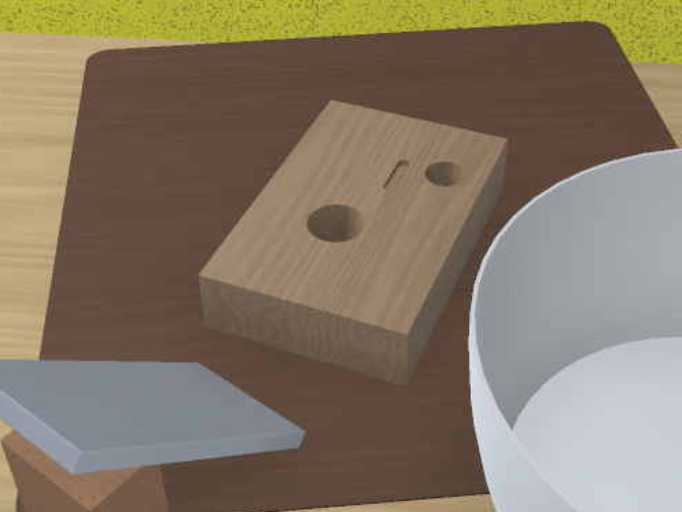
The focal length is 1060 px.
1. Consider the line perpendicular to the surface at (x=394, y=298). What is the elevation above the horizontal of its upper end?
90 deg.
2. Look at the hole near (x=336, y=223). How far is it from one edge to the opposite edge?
27 millimeters.
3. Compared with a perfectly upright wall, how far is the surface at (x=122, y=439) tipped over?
49 deg.
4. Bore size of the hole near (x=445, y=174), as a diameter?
20 millimeters.
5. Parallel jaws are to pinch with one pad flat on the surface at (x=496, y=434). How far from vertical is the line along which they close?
87 deg.
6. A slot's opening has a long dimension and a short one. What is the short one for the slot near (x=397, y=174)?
6 millimeters.
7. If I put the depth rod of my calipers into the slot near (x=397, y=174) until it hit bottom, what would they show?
3 millimeters.
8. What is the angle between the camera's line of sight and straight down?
49 deg.
